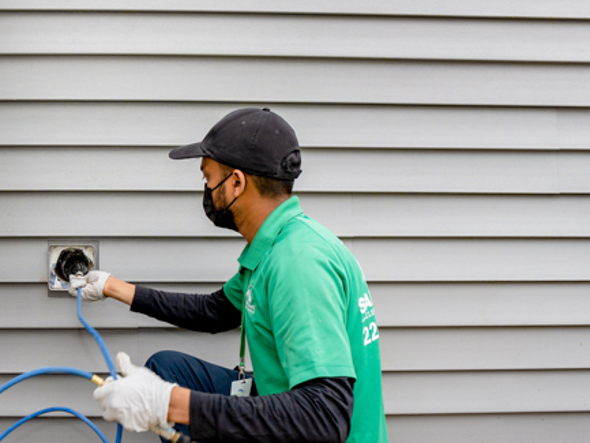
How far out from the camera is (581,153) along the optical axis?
2742 mm

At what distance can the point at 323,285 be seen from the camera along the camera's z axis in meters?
1.65

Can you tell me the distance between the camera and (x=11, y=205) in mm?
2215

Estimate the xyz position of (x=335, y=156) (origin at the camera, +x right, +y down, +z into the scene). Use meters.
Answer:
(0.12, -0.22, 2.52)

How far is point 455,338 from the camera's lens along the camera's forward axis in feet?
8.64

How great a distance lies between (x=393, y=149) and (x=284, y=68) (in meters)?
0.47

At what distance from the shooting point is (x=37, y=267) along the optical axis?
2.23 m

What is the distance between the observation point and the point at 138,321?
2.31 metres

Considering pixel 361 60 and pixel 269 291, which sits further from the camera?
pixel 361 60

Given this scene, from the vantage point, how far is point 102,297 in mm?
2220

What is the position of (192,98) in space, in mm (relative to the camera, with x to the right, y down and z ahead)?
(-347, -408, 2362)

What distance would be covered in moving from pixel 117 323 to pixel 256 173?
0.82 metres

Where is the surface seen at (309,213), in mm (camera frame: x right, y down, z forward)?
(38, -26, 2475)

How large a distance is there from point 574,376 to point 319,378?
4.92ft

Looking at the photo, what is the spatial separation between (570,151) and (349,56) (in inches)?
33.3

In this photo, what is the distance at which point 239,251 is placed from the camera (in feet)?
7.87

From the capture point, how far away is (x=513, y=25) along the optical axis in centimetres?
268

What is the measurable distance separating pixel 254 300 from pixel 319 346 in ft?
0.94

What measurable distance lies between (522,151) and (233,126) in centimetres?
125
